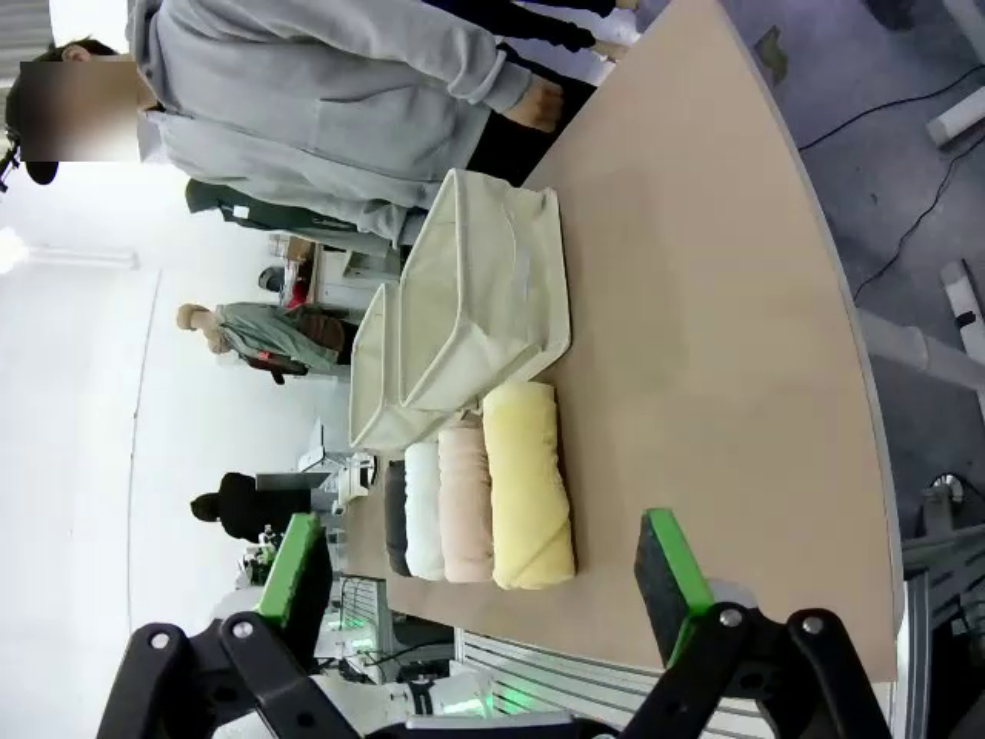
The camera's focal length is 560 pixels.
### The yellow towel at (531, 524) is how far from the camera (inches)?
21.0 inches

### Depth estimate for the pale peach towel at (467, 485), please. Give it in inches.
27.8 inches

### Is the yellow towel at (531, 524)'s width under 5 inches? True or false?
True

### Tell me how long the yellow towel at (531, 524) is, end to end. Give it in inches.
8.3 inches

